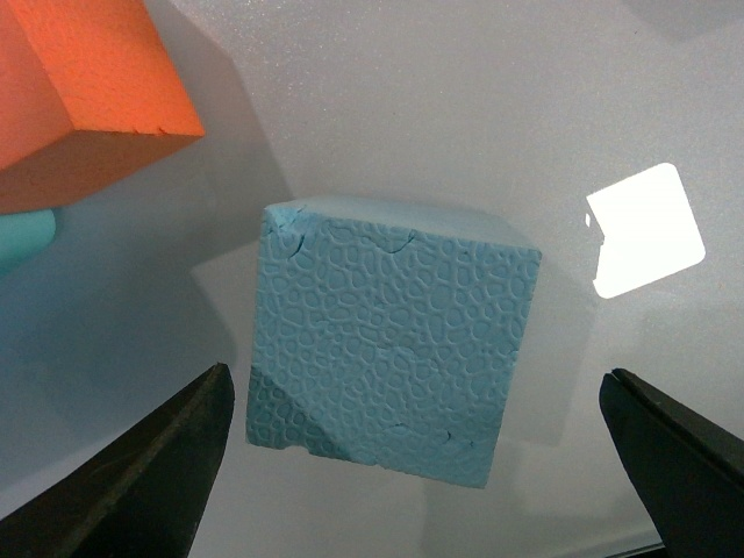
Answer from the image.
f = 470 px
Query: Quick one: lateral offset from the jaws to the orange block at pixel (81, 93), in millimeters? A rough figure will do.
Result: 76 mm left
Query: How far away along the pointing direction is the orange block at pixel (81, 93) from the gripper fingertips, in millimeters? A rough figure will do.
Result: 37 mm
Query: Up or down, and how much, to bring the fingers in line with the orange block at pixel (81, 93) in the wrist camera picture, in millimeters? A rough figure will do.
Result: 55 mm up
